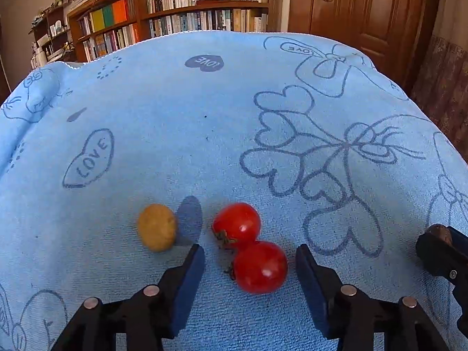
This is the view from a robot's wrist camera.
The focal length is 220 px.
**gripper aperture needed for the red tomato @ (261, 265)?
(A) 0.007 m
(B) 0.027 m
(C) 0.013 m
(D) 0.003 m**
B

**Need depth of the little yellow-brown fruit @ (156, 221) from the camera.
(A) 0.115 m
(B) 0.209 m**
A

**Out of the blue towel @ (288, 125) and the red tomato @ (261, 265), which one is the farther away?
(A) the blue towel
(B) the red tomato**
A

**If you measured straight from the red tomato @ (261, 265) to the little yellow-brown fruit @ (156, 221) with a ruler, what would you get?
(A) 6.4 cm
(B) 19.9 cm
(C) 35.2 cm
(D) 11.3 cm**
A

